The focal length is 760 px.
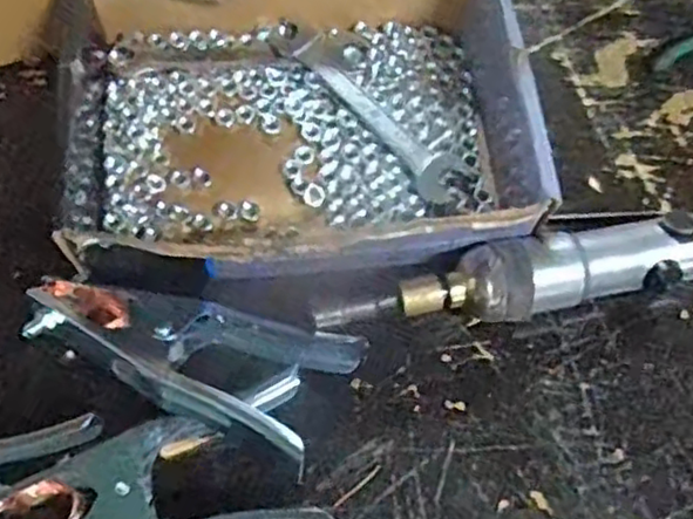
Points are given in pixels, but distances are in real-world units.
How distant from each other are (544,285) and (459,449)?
0.314 feet

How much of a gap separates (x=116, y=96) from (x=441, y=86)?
7.79 inches

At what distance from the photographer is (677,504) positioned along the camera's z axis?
38.3 cm

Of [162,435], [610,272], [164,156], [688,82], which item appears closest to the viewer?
[162,435]

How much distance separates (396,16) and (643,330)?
9.58 inches

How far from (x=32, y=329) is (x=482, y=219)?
0.757 feet

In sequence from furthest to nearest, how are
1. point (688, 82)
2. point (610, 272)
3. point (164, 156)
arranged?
point (688, 82), point (164, 156), point (610, 272)

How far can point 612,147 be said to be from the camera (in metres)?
0.47

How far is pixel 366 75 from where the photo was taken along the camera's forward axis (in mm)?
469

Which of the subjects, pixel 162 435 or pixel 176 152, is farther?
pixel 176 152

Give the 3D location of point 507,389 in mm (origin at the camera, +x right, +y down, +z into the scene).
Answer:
(85, 69, 402)

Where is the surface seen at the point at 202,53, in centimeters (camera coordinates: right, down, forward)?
(-8.9, -12.7, 46.8)

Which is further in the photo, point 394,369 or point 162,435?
point 394,369

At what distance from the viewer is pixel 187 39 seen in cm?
46.8

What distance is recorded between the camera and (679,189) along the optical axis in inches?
18.26

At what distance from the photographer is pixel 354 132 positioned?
0.46 m

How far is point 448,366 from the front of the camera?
0.41 metres

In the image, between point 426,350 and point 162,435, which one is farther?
point 426,350

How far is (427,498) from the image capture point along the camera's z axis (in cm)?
37.5

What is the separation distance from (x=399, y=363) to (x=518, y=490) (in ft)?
0.29

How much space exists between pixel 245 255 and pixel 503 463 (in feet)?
0.55

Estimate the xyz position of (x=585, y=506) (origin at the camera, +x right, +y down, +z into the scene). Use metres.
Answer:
(0.120, 0.124, 0.379)

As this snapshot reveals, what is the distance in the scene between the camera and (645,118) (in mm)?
485
